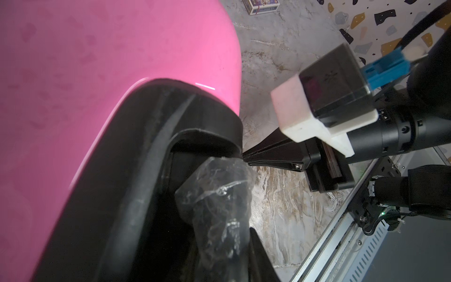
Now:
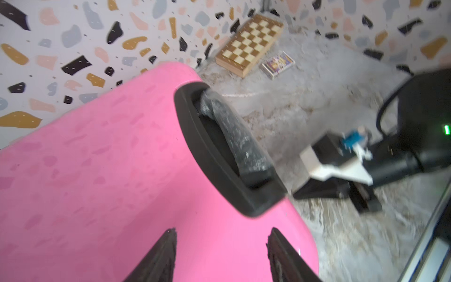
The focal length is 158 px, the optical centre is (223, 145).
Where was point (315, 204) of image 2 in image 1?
[263, 169]
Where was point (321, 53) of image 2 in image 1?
[306, 11]
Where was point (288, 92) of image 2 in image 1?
[263, 37]
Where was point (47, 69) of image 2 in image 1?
out of view
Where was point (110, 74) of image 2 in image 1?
out of view
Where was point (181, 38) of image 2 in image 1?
out of view
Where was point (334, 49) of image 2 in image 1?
[317, 13]
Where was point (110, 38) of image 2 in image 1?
out of view
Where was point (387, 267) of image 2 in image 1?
[309, 234]
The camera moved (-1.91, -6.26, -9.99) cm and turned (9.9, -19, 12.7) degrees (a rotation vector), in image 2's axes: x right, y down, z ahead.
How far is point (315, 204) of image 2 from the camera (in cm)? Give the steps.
Same point in image 1: (263, 169)
Lens distortion: small
Without the rotation = (263, 169) rotated by (-9.9, 19, -12.7) degrees = (338, 186)
Shift in x = 338 − 315 = 23 px
Pixels from centre = 338 − 223 = 115 px
Depth = (focal length × move right − pixels from centre × move ahead) ÷ shift = (158 × (-1.91) − 115 × (-9.99)) ÷ 23 = (-301.78 − (-1148.85)) ÷ 23 = 847.07 ÷ 23 = 36.8 cm
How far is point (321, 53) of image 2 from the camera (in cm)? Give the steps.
Same point in image 1: (306, 11)
Lens distortion: small, but non-square pixels can throw off triangulation
Depth ≈ 53.9 cm
